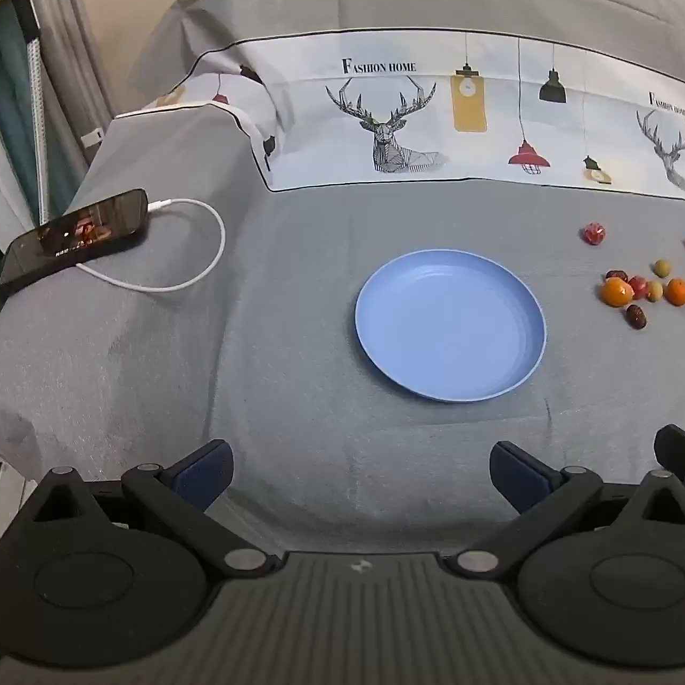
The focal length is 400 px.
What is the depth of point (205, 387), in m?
0.344
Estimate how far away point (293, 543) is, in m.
0.314
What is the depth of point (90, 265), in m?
0.272
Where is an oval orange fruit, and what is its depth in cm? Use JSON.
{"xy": [678, 291], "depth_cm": 41.2}
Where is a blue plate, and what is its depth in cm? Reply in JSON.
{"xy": [451, 326], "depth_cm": 41.2}
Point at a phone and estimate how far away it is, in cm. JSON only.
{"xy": [108, 227], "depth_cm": 28.0}
